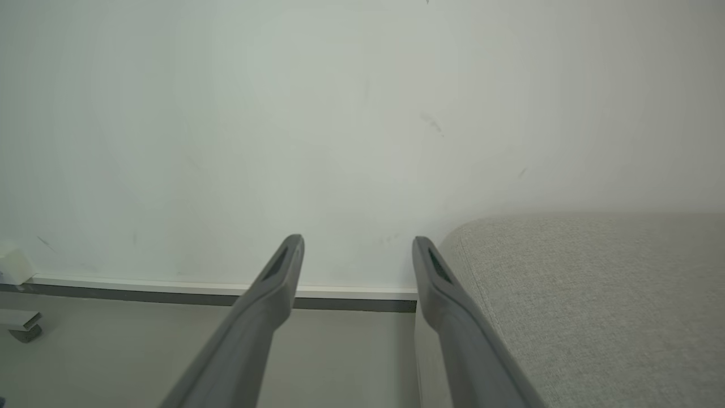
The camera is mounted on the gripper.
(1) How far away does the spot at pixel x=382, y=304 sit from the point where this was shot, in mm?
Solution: 653 mm
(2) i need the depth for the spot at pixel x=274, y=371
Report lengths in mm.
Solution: 547 mm
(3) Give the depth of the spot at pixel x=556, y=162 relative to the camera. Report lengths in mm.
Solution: 457 mm
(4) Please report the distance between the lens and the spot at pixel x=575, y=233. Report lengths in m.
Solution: 0.299 m
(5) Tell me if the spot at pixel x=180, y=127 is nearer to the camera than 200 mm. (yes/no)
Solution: no
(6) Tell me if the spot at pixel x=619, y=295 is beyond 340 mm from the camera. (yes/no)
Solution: no
